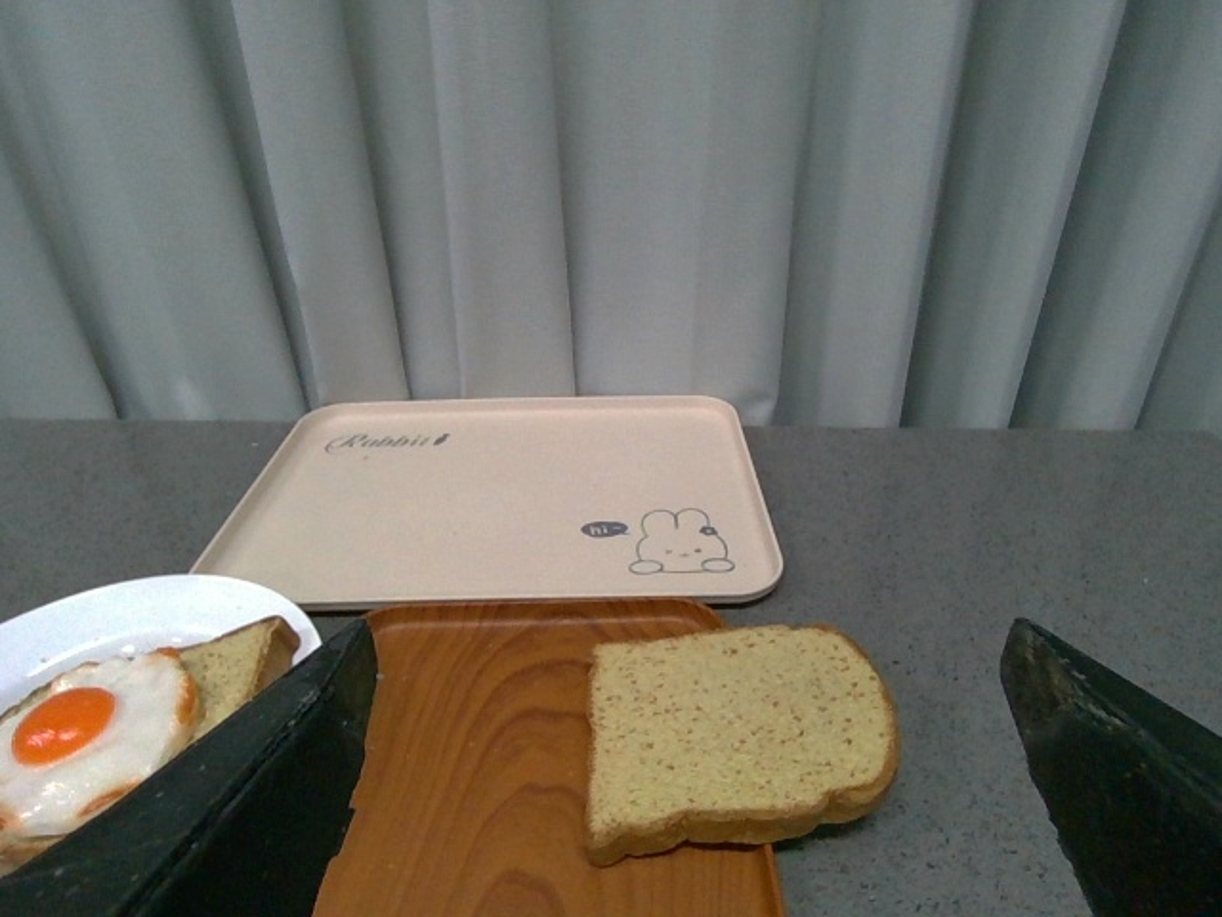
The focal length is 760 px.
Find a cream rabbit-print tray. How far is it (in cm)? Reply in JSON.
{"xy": [497, 486], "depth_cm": 57.6}
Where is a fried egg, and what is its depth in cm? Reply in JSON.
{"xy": [79, 728], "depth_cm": 32.6}
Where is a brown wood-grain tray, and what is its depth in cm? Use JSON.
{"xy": [478, 765], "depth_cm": 36.5}
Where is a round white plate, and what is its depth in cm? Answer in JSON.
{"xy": [115, 616], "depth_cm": 42.9}
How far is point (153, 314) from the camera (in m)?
0.63
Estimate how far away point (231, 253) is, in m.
0.60
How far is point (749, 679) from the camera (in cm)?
36.8
